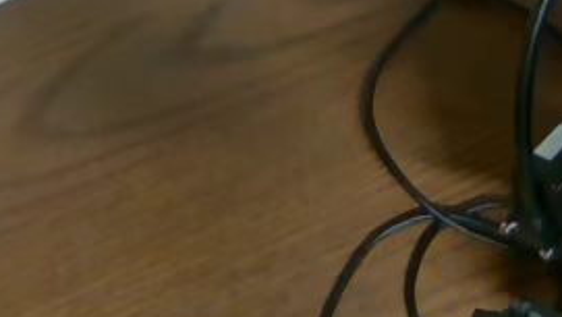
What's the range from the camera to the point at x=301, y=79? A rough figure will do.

Roughly 0.42 m from the viewpoint.

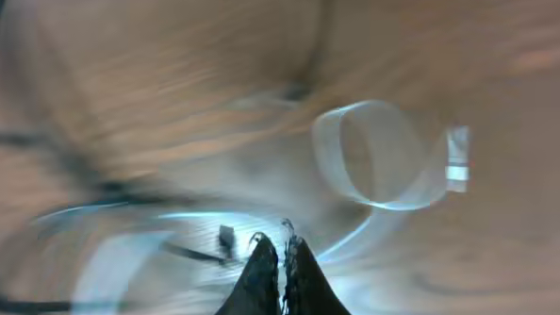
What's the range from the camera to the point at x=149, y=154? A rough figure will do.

Roughly 0.33 m from the viewpoint.

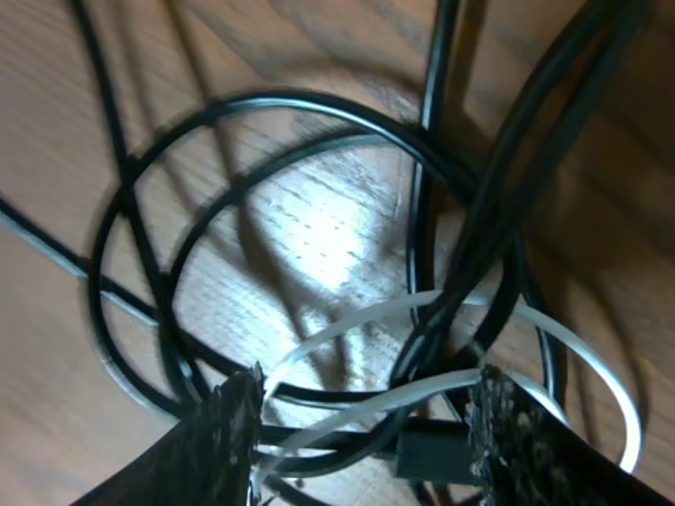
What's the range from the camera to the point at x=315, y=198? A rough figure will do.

Roughly 0.12 m from the viewpoint.

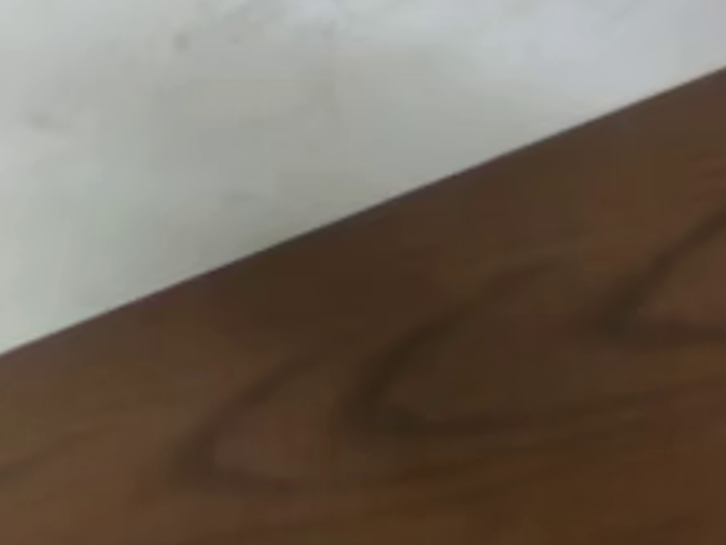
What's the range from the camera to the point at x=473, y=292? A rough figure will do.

Roughly 0.50 m from the viewpoint.

